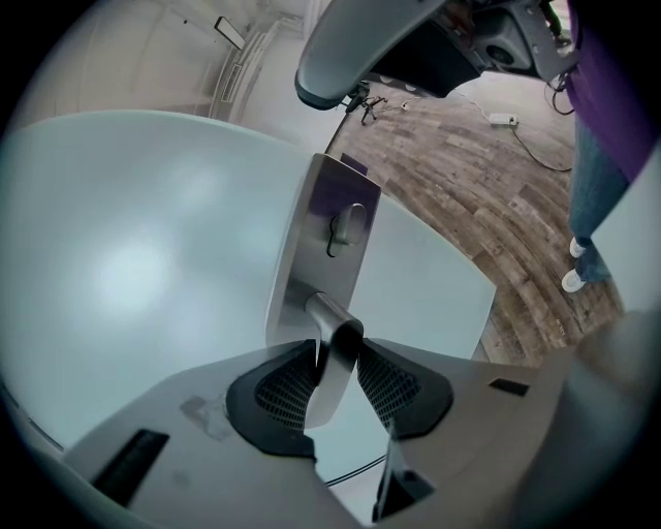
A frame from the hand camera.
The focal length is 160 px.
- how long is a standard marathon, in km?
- A standard marathon is about 42.2 km long.
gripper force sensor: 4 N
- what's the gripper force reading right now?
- The gripper force reads 4 N.
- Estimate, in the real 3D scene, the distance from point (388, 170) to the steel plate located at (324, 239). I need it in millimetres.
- About 1979 mm
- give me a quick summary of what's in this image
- A robot gripper with black ribbed fingertips is closed around a metal lever handle on a silver plate with a small turn knob, with a wood-look floor and a person in jeans and white shoes in the background.
